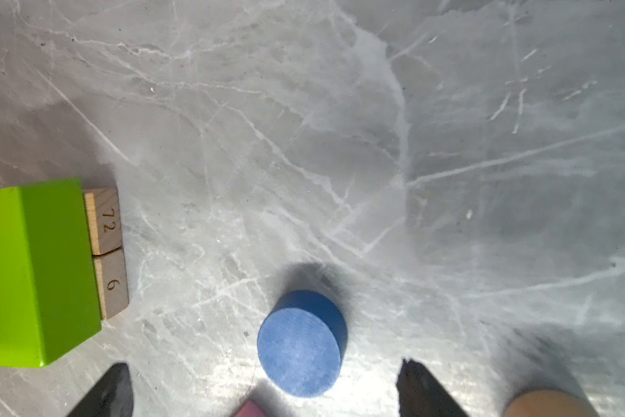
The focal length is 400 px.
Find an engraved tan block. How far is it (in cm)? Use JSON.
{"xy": [102, 201], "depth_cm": 16.9}
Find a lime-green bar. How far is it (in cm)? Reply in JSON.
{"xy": [35, 278], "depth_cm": 14.2}
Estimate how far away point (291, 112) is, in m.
0.149
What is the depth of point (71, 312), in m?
0.154
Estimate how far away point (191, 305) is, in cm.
16.9
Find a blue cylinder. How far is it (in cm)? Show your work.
Pixel: (300, 342)
Opposite edges: (258, 333), (343, 352)
Apparent size = √((343 - 258)² + (352 - 333)²) = 87 px
Physical size ≈ 3.0 cm
Distance = focal length · physical size / apparent size = 400 · 3.0 / 87 = 13.8 cm
